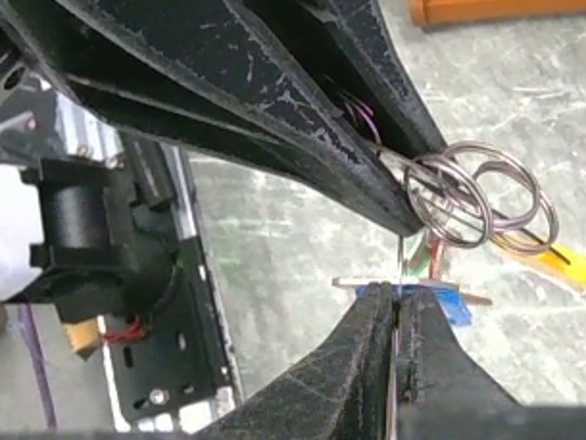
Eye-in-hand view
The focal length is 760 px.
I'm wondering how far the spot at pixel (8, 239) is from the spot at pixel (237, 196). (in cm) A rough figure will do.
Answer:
19
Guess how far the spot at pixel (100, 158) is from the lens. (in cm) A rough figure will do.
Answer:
62
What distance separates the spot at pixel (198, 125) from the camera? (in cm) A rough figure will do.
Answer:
17
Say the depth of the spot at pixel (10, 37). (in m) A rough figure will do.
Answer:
0.16
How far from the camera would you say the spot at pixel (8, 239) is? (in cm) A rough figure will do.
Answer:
43
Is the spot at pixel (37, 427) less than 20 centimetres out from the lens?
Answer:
no
